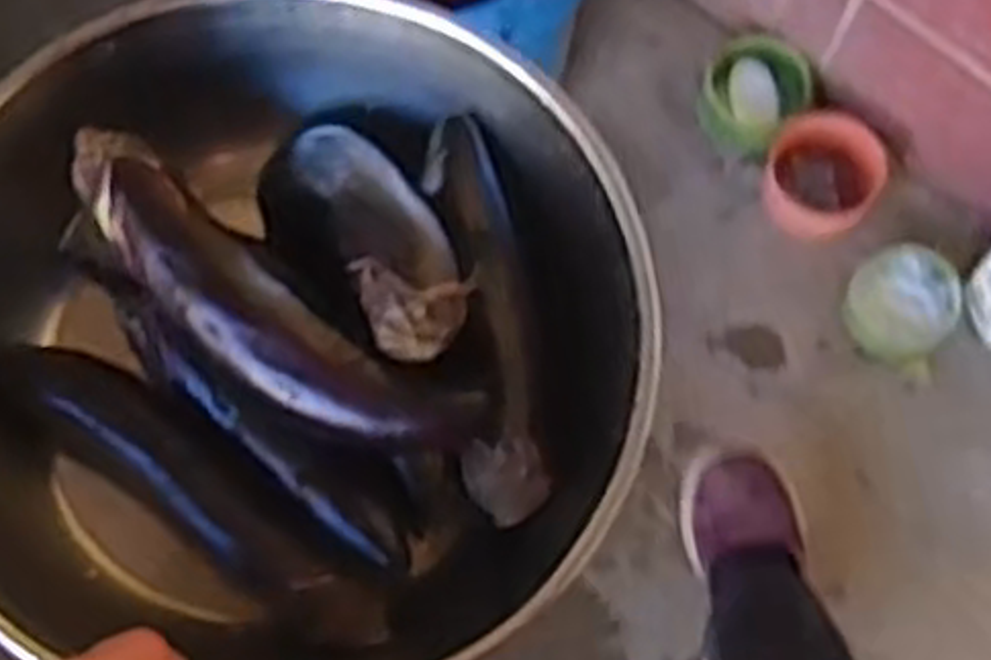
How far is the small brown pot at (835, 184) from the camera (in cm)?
144.1
